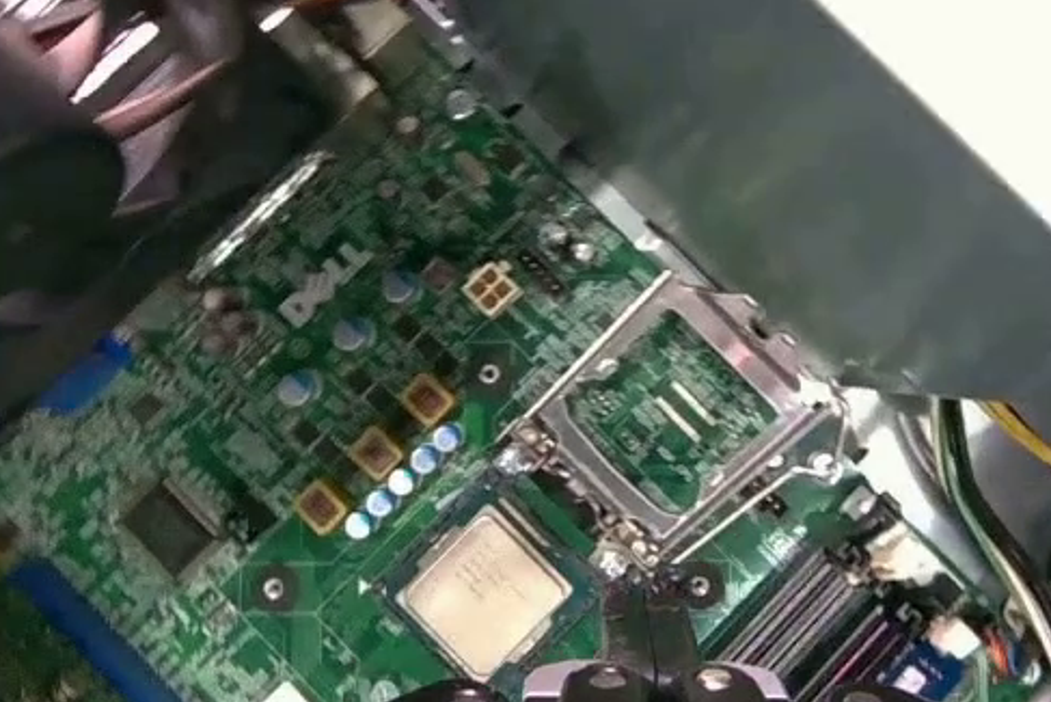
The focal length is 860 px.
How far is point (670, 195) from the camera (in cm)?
19.0
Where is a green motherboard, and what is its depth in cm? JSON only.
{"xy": [298, 506], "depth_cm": 20.6}
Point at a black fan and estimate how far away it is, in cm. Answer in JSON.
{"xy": [48, 204], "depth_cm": 12.2}
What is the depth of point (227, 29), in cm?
13.8
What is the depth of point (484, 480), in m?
0.21
